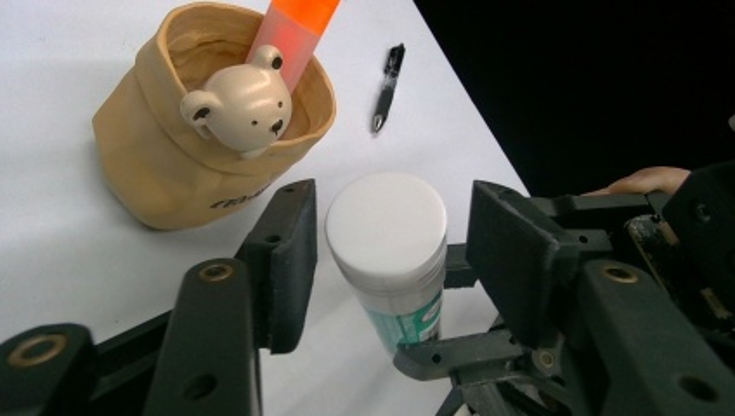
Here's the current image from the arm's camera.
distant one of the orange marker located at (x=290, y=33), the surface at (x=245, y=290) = The orange marker located at (x=290, y=33).
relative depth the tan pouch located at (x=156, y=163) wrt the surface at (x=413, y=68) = -27.4 cm.
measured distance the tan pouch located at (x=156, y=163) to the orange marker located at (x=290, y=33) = 7.5 cm.
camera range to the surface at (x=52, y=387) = 4.8 cm.
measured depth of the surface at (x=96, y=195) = 16.4 cm.
